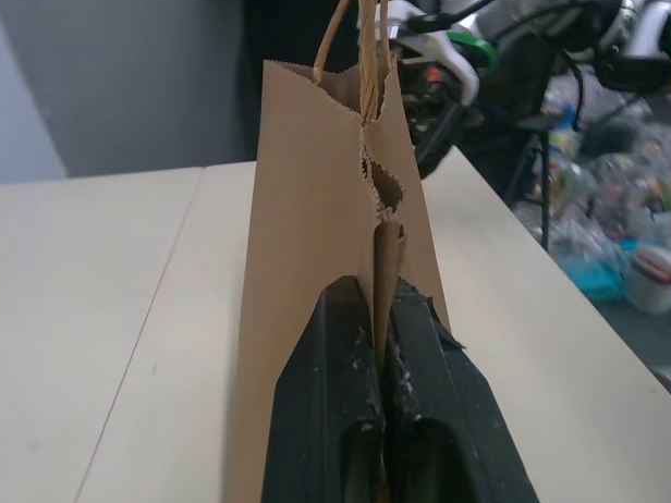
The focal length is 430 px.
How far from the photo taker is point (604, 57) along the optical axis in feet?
1.203

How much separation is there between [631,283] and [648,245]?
4.20 inches

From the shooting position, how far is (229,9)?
827mm

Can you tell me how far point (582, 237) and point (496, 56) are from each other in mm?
1036

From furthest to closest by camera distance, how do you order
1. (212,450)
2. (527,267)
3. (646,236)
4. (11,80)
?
(646,236), (11,80), (527,267), (212,450)

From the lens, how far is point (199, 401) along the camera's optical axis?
11.86 inches

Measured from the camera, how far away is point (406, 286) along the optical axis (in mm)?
77

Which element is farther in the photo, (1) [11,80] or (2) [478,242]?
(1) [11,80]

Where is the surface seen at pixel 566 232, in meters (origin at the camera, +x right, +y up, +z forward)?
(0.664, 0.055, 1.232)

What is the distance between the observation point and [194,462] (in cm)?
26.6

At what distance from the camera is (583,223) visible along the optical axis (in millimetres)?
1240

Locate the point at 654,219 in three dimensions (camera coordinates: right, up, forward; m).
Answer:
(0.837, 0.084, 1.123)

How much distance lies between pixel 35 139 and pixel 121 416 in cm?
73.5

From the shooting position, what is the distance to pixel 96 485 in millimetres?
254

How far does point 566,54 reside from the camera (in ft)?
1.253

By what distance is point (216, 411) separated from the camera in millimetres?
294

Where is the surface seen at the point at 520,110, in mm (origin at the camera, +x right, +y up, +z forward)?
(441, 338, 1028)

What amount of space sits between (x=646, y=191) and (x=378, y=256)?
4.655 feet

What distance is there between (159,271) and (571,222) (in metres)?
1.191

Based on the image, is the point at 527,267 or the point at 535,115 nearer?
the point at 527,267

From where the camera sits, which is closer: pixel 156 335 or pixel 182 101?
pixel 156 335

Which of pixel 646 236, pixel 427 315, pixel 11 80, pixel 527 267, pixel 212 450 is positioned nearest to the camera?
pixel 427 315
